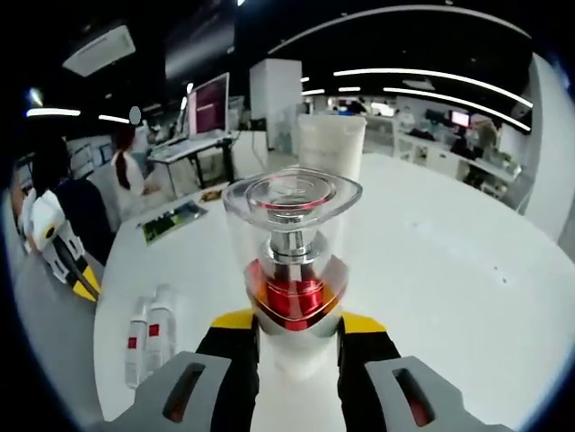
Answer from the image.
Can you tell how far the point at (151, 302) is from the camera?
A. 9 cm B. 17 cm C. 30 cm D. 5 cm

B

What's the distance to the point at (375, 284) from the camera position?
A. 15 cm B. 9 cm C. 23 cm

C

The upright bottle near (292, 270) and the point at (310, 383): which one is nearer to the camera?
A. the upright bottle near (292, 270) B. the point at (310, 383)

A

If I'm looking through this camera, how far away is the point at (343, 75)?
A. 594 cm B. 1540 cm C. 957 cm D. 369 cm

D

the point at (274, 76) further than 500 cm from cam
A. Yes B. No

B

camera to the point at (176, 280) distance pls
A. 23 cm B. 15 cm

A

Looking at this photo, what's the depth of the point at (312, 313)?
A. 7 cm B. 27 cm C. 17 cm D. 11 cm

A

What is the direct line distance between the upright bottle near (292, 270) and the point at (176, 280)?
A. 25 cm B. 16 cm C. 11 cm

A

